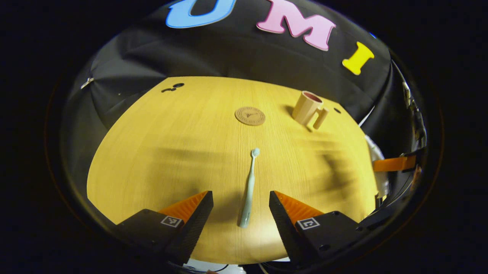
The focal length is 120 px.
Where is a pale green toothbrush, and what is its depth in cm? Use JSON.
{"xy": [249, 193], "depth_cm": 18.8}
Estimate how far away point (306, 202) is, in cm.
18.5
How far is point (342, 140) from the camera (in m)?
0.34
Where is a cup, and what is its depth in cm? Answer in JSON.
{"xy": [308, 108], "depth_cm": 32.3}
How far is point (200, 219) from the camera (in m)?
0.09
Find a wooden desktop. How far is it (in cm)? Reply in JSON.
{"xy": [160, 152], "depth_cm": 20.9}
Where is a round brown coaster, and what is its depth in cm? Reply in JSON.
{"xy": [250, 115], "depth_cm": 34.2}
